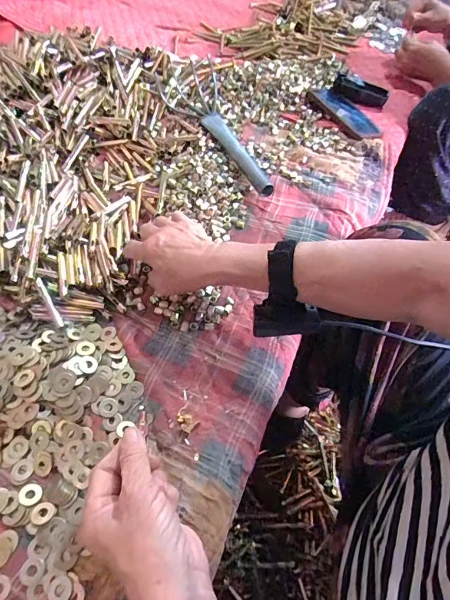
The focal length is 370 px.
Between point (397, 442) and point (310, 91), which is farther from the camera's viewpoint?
point (310, 91)

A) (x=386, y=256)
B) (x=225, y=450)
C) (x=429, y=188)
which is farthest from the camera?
(x=429, y=188)

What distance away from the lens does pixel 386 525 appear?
0.317 metres

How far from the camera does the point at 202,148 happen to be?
619 mm

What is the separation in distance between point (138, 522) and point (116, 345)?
0.216 m

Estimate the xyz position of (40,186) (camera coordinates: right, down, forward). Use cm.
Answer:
(-25.9, -16.0, 51.7)

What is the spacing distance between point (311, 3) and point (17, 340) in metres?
1.072

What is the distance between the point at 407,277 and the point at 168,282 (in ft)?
0.784

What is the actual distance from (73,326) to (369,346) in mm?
356

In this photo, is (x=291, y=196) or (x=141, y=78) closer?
(x=291, y=196)

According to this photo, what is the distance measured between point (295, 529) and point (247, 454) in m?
0.325

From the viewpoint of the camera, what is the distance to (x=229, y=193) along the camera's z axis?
57.1 cm

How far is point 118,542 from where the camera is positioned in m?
0.240

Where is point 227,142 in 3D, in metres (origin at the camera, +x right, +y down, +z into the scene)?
(0.004, -0.259, 0.603)

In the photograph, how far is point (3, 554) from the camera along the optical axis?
31.9cm

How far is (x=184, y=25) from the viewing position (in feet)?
2.993

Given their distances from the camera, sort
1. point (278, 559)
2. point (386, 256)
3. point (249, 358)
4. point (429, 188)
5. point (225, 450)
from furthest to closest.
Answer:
point (429, 188), point (278, 559), point (249, 358), point (225, 450), point (386, 256)

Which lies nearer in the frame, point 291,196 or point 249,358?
point 249,358

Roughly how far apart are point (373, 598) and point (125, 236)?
465 mm

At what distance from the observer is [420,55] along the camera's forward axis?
2.471 ft

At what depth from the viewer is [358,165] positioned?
623mm

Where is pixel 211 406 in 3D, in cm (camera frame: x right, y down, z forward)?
(-1.4, 11.4, 39.4)

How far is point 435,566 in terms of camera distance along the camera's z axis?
0.260 m
